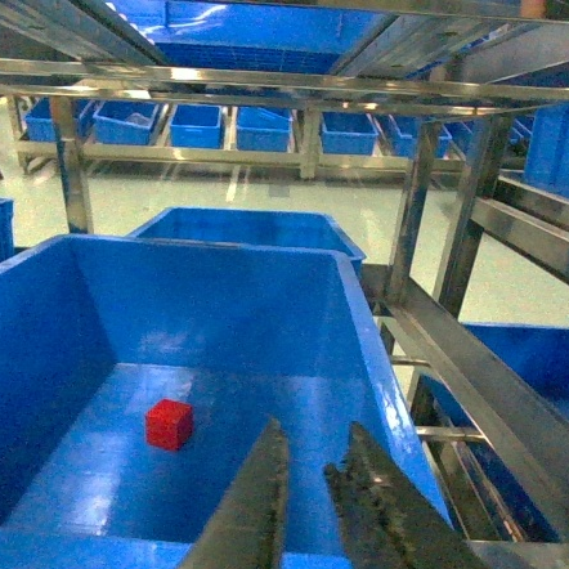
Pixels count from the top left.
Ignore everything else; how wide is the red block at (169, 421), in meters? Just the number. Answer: 0.047
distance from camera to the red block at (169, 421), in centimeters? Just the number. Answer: 50.9
